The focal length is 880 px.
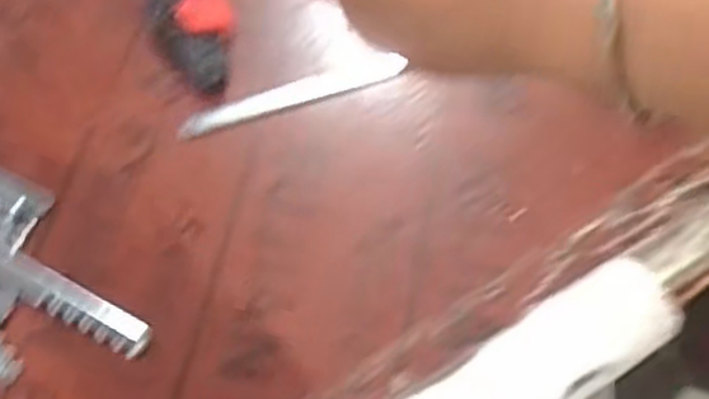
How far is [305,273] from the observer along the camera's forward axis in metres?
0.475

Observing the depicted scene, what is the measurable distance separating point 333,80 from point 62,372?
23.5 centimetres

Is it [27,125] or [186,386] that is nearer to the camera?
[186,386]

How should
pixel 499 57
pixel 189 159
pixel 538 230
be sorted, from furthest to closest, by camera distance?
pixel 189 159
pixel 538 230
pixel 499 57

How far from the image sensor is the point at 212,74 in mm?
562

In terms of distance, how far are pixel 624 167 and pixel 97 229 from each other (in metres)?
0.297

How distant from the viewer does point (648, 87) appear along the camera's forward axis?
0.700 ft

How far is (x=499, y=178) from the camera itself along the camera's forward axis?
0.496m

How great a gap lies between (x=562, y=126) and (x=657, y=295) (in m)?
0.118

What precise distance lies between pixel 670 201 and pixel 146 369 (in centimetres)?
28.8

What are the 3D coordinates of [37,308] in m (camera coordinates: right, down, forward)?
(-0.170, 0.058, 0.470)

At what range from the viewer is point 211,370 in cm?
44.6

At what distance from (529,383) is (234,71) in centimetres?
27.0

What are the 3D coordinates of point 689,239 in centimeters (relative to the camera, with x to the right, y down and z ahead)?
(17.2, 2.0, 46.1)

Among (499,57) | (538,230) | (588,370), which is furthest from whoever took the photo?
(538,230)

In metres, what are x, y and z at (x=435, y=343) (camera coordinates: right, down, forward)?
(0.040, 0.072, 0.442)

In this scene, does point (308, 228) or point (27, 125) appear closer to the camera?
point (308, 228)

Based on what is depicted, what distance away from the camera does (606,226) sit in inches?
18.61

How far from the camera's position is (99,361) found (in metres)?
0.450

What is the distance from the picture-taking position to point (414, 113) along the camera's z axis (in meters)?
0.525

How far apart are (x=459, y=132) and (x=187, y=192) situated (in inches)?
6.38

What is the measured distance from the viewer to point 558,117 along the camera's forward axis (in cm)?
51.7
